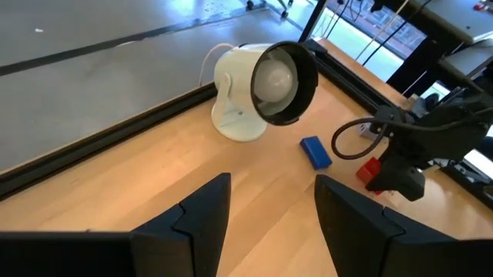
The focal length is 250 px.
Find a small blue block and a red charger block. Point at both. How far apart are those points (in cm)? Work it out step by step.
Small blue block: at (310, 143), depth ≈ 46.4 cm
Red charger block: at (367, 172), depth ≈ 45.8 cm
Offset across the image ≈ 11.6 cm
Depth offset = 46.4 - 45.8 = 0.6 cm
Total distance = √(offset across the image² + depth offset²) = √(11.6² + 0.6²) = 11.6 cm
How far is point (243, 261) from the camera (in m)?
0.324
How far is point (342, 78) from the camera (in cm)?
63.6
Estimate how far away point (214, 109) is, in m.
0.420
